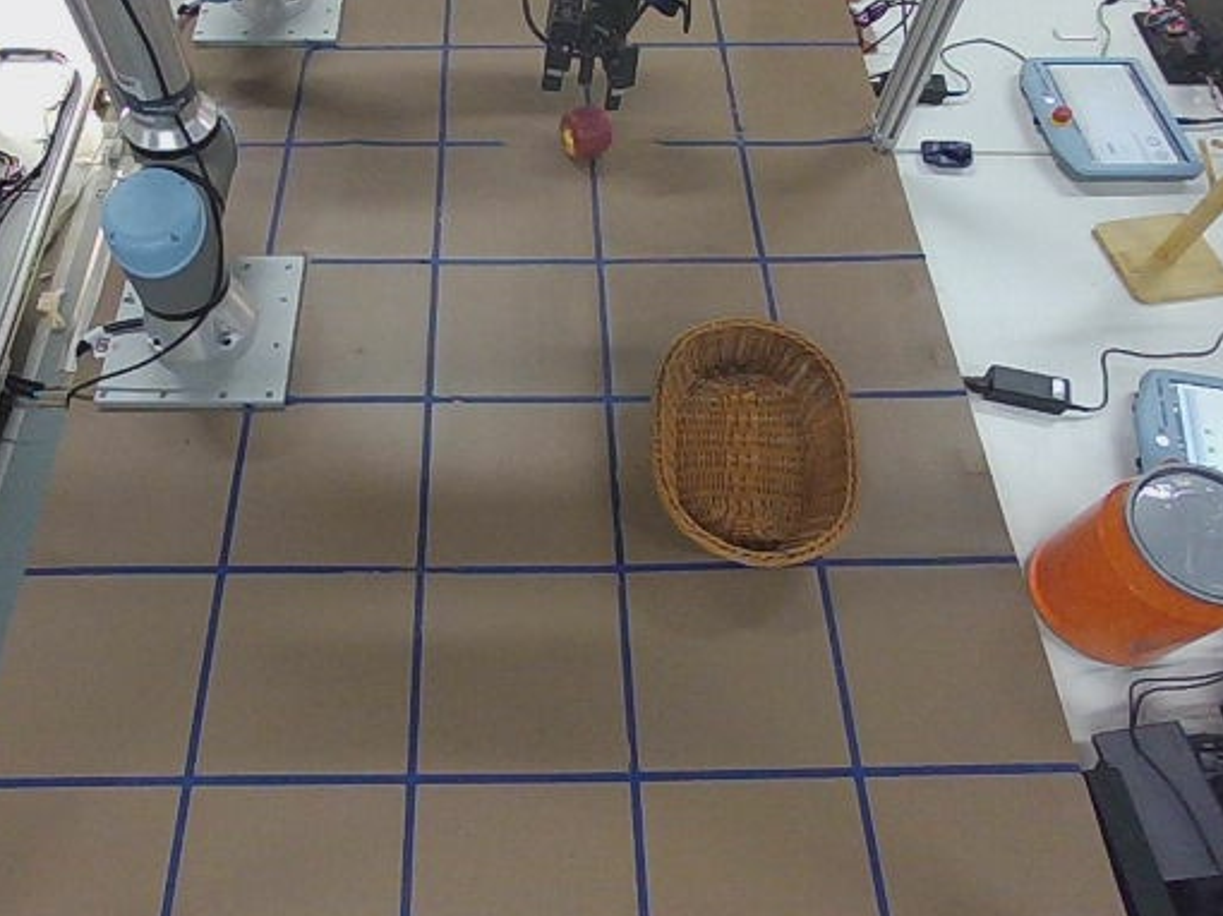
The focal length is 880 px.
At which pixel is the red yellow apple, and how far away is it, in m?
(583, 130), 1.343 m
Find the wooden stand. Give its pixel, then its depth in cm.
(1171, 257), 136.6 cm
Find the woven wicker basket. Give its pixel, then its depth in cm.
(756, 442), 112.6 cm
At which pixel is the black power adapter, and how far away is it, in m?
(998, 382), 1.263 m
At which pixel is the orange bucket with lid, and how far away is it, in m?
(1171, 562), 0.919 m
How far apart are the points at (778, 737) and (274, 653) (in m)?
0.57
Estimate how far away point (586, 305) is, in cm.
126.1
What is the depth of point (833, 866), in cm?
90.1
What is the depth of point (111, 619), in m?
1.03
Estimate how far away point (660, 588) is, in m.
1.05
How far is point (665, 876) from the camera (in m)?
0.90
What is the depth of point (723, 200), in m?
1.36
